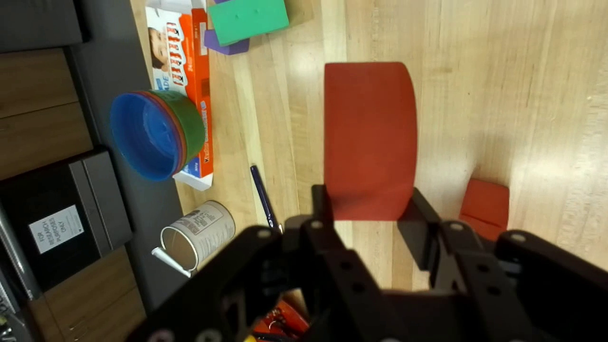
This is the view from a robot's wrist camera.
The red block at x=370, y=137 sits 14.5 cm from the camera.
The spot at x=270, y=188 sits 49.7 cm from the camera.
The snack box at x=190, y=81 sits 45.7 cm from the camera.
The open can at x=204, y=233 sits 52.0 cm from the camera.
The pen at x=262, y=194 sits 49.9 cm from the camera.
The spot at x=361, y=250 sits 46.2 cm from the camera.
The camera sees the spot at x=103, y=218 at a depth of 256.0 cm.
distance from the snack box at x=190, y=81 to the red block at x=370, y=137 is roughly 37.3 cm
